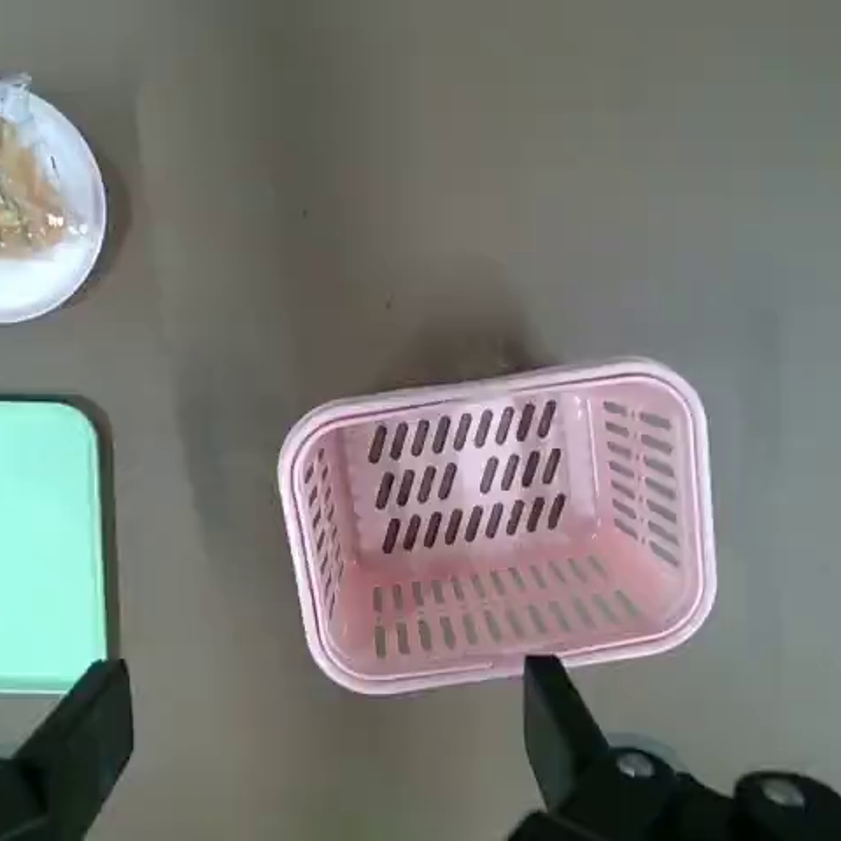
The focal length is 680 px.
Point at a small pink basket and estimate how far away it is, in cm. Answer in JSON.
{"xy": [486, 524], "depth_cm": 59.6}
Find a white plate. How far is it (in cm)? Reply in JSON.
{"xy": [0, 289], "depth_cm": 55.7}
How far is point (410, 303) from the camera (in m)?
0.56
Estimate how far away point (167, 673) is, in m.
0.62
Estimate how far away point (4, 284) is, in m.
0.56
